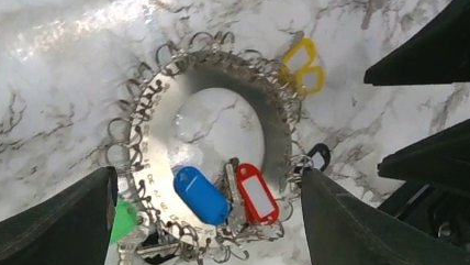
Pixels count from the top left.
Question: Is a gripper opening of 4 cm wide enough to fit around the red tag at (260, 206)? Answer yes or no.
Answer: yes

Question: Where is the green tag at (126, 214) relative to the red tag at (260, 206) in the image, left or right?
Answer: left

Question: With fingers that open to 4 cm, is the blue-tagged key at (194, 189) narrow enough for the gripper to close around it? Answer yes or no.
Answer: yes

